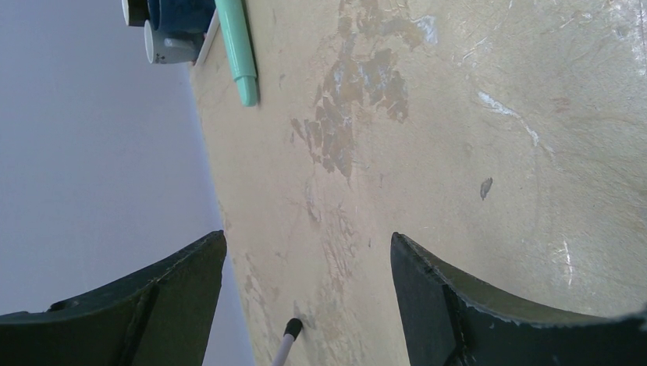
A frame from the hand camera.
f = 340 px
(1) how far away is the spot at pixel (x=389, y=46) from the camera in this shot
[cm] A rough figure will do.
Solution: Approx. 25 cm
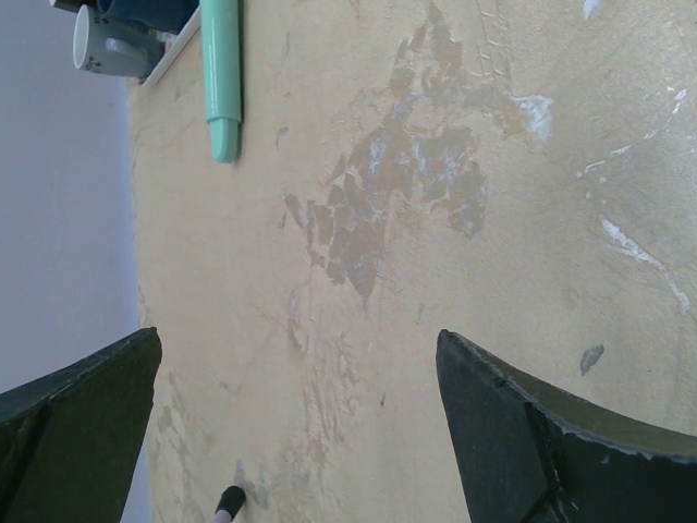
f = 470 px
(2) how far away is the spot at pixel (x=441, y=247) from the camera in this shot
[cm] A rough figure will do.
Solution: Approx. 26 cm
